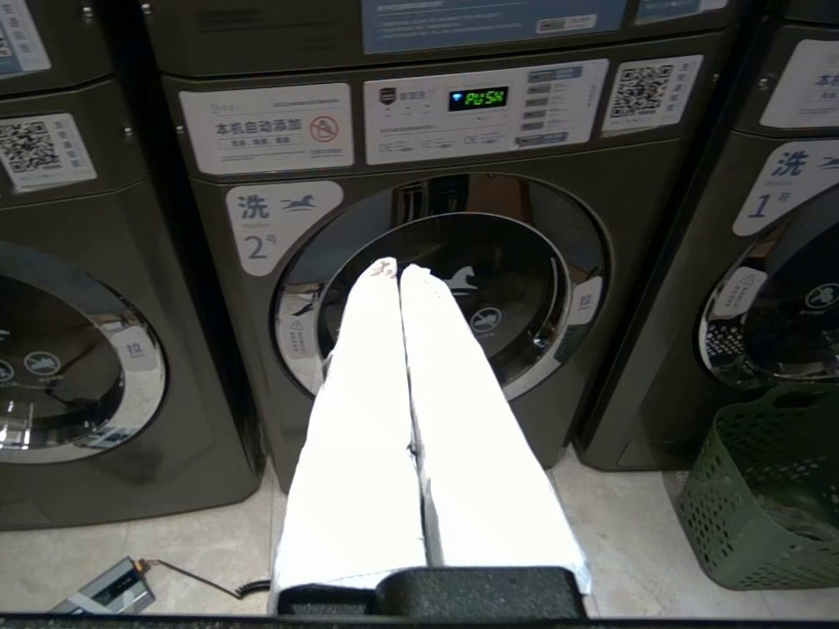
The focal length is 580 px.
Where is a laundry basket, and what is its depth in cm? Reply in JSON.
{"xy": [789, 508], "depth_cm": 123.2}
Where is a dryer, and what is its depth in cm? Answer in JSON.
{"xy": [770, 311], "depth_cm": 94.0}
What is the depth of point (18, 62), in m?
0.60
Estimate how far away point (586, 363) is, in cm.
105.6
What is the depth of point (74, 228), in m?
0.75
